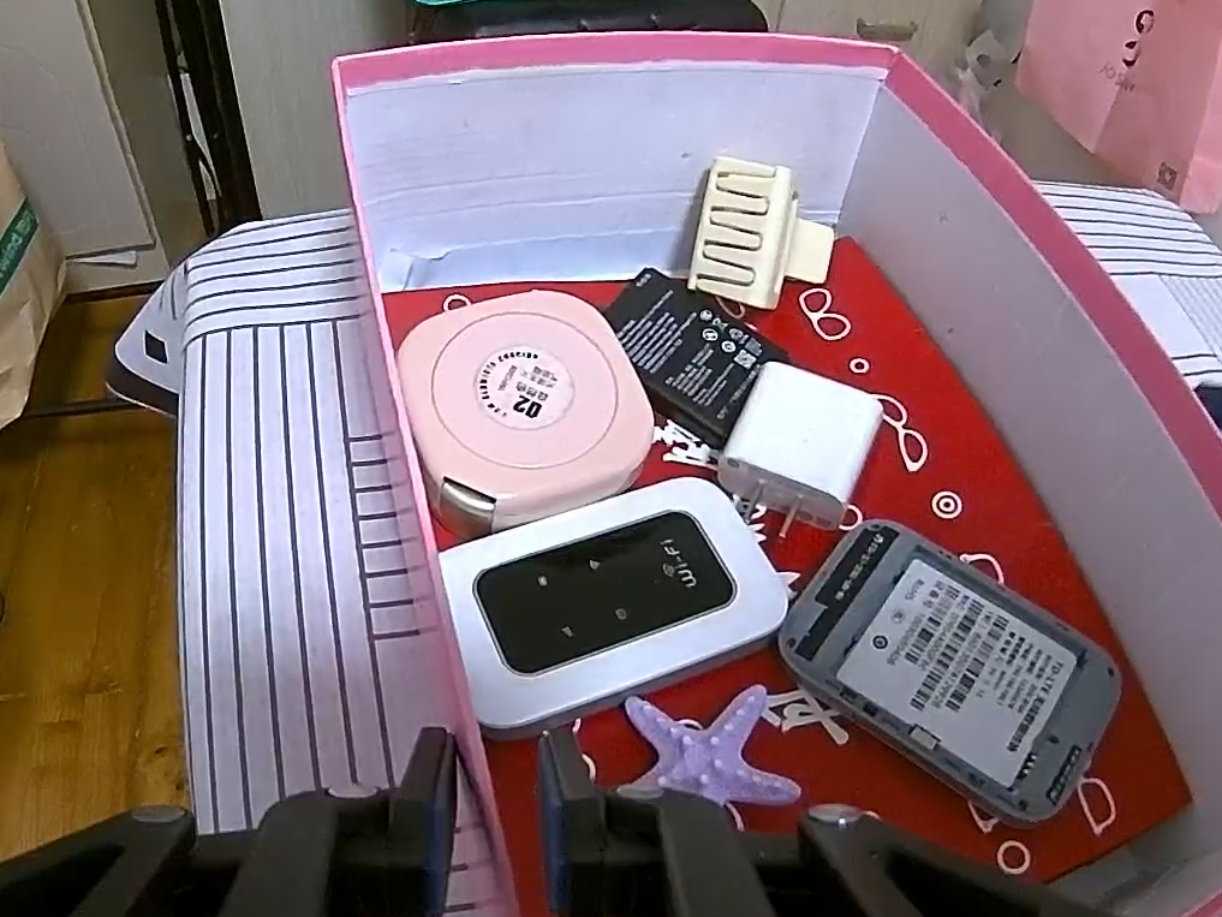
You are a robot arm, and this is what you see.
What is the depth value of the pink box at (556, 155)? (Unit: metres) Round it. 0.29
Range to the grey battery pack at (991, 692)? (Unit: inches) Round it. 9
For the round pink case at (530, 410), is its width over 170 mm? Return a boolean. false
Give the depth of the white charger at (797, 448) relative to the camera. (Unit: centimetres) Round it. 27
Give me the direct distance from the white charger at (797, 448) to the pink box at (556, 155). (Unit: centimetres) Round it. 13
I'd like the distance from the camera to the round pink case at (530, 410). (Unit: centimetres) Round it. 27
